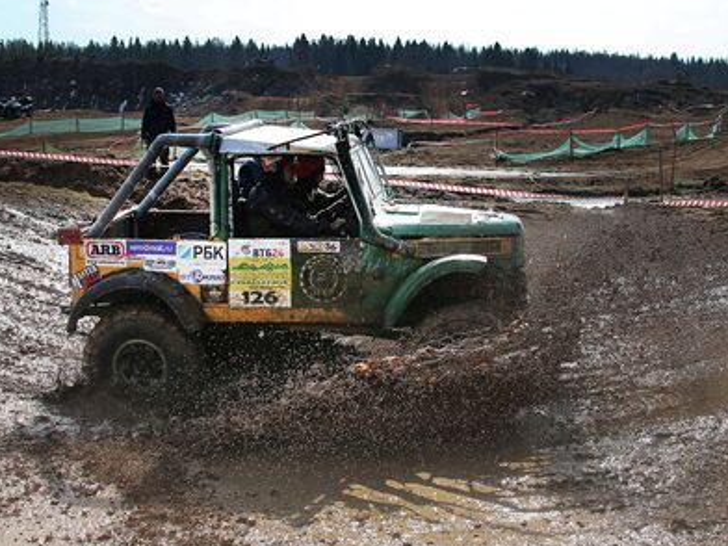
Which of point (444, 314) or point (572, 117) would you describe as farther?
point (572, 117)

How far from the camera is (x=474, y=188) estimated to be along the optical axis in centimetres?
2068

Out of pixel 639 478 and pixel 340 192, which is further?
pixel 340 192

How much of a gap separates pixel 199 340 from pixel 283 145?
60.0 inches

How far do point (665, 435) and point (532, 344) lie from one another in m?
1.15

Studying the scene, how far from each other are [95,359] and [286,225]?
1692 millimetres

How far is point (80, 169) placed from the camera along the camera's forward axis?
698 inches

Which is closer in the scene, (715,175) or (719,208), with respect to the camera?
(719,208)

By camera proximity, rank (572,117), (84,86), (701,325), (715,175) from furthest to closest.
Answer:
(84,86) > (572,117) > (715,175) > (701,325)

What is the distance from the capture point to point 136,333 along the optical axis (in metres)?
7.79

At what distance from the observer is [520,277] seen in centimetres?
789

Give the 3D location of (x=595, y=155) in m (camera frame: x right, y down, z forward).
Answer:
(6.23, -3.18, 29.15)

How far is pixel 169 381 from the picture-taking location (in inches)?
306

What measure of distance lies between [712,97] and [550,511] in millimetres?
58188

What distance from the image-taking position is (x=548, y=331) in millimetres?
7975

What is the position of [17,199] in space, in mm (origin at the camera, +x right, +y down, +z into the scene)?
(-4761, -1012, 15002)

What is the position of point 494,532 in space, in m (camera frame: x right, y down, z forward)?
(0.69, 1.36, 5.75)

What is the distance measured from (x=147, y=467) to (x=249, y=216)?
76.1 inches

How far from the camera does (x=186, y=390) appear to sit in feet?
25.5

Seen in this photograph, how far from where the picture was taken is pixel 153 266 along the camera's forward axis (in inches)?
307

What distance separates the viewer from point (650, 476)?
6.29m

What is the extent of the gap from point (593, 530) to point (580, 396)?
6.80 feet

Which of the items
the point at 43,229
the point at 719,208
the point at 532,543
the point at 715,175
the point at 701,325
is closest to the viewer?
the point at 532,543
